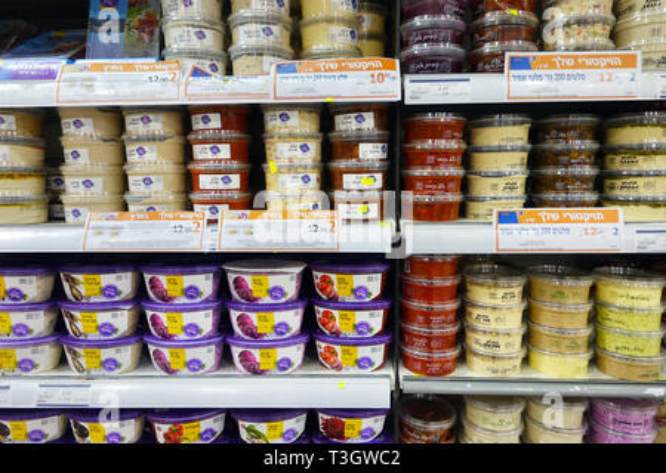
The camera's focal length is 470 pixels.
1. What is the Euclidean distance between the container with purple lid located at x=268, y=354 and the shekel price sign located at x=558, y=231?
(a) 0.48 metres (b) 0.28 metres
a
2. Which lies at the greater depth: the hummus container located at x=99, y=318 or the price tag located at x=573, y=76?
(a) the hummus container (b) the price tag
a
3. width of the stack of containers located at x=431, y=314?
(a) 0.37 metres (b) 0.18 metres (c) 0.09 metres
c
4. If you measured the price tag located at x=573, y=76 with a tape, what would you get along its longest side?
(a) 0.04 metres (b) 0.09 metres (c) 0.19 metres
c
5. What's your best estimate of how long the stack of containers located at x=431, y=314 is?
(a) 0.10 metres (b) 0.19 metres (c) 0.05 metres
b
